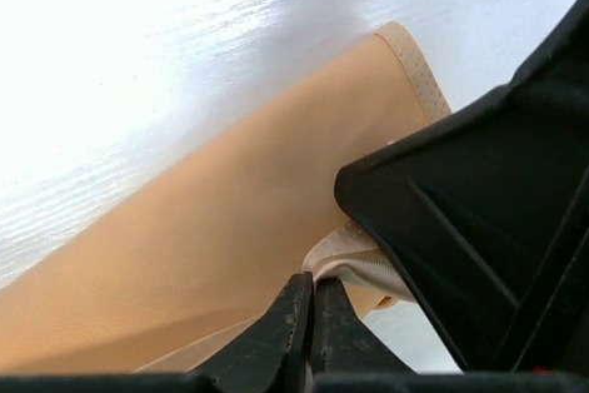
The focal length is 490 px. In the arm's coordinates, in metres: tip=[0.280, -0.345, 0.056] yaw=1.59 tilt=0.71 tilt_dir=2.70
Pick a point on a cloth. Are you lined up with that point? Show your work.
Cloth: pixel (170, 275)
Where the gripper would land if lowered straight down: (316, 285)
Gap right in the image ≈ -0.041 m
Gap up in the image ≈ -0.004 m
Image right, in the arm's axes = (cos(yaw), sin(yaw)) = (cos(1.59), sin(1.59)) = (-0.019, 1.000)
Image up, in the arm's axes = (-sin(yaw), cos(yaw)) = (-1.000, -0.019)
Move = gap right × image right + gap up × image up = -0.041 × (-0.019, 1.000) + (-0.004) × (-1.000, -0.019) = (0.005, -0.041) m
Goal = tip + move = (0.280, -0.345) + (0.005, -0.041) = (0.285, -0.386) m
Distance to move = √(0.005² + (-0.041)²) = 0.041 m
Lined up (within 0.02 m)? 0.041 ≥ 0.02, so no
